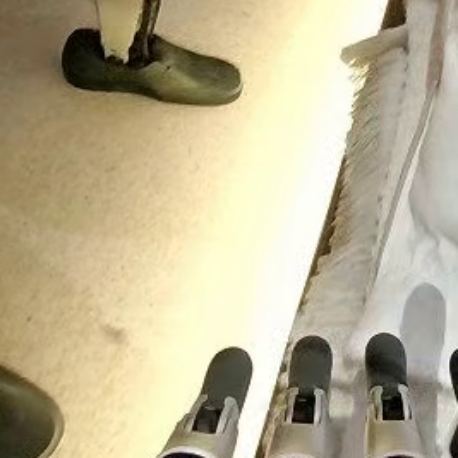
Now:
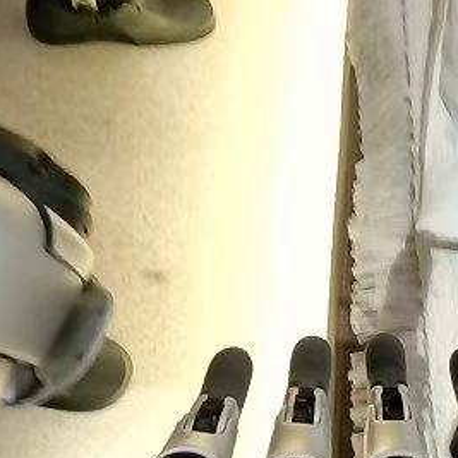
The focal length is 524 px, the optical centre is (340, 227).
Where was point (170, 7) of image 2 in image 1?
[200, 71]
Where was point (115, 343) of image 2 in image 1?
[52, 402]
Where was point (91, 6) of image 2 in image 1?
[122, 59]
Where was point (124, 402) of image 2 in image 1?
out of view
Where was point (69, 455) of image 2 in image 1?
out of view
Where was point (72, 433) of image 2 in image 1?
out of view
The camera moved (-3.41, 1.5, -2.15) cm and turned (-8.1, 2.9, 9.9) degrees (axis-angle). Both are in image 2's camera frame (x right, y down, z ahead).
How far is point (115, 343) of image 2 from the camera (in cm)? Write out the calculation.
Match in image 1: (52, 402)
Lens distortion: small
Corrected for the turn = (52, 402) rotated by (8.1, -2.9, -9.9) degrees = (58, 374)
Shift in x = 58 - 115 = -57 px
Pixels from centre = 58 - 340 = -282 px
Depth = (focal length * move right - pixels from centre * move ahead) / shift = (524 * (-3.41) - (-282) * (-2.15)) / (-57) = (-1786.84 - 606.3) / (-57) = -2393.14 / (-57) = 42.0 cm
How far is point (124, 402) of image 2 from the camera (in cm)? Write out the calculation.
Match in image 1: out of view, so can't triangulate
Depth: about 41.3 cm
